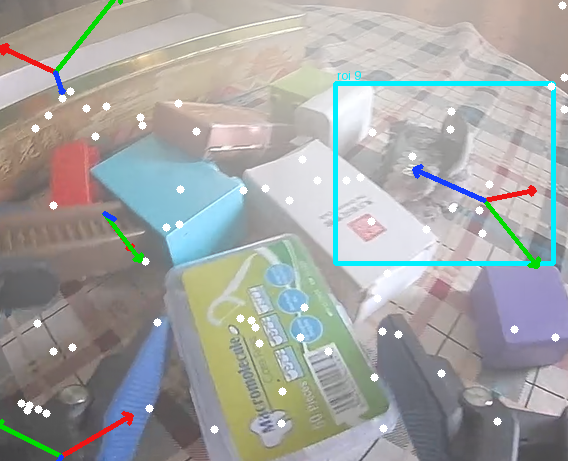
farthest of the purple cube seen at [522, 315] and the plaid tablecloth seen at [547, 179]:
the plaid tablecloth
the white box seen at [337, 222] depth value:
14cm
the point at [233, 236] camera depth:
16cm
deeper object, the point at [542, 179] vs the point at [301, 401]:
the point at [542, 179]
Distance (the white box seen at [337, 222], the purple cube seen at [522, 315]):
8cm
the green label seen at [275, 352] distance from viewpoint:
11cm
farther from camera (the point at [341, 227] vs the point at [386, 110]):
the point at [386, 110]
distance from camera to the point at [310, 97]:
20cm
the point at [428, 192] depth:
16cm
